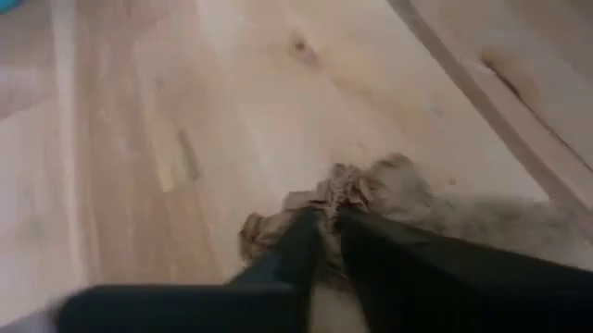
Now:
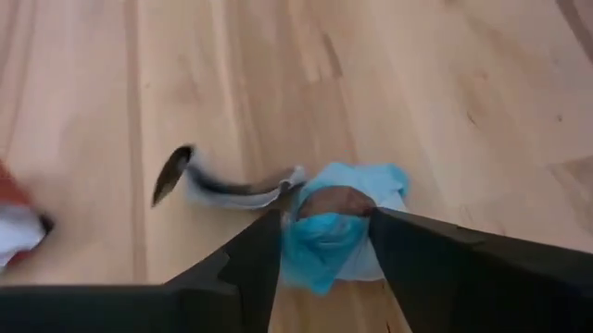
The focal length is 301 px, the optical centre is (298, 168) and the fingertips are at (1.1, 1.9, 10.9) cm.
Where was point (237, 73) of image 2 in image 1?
[85, 196]
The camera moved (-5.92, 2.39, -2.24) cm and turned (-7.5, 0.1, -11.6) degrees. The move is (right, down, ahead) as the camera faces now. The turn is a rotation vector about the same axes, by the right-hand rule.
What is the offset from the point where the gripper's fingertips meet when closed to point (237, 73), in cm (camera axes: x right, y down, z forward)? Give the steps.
Same point in image 1: (85, 196)
Lens distortion: small
Without the rotation = (85, 196) rotated by (7.5, -0.1, 11.6) degrees = (86, 113)
Disparity in x = 86 - 237 = -151 px
Pixels from centre = 86 - 298 = -212 px
Depth = (focal length * move right - pixels from centre * move ahead) / disparity = (301 * (-5.92) - (-212) * (-2.24)) / (-151) = (-1781.92 - 474.88) / (-151) = -2256.8 / (-151) = 14.9 cm
Right of the camera = (x - centre x) * depth / focal length = (237 - 298) * 14.9 / 301 = -3.0 cm
Down from the camera = (y - centre y) * depth / focal length = (73 - 168) * 14.9 / 301 = -4.7 cm
Offset = (right, down, depth) - fingertips = (-3.0, -4.7, 14.9) - (1.1, 1.9, 10.9) = (-4.1, -6.6, 4.0) cm
Between the fingers? no
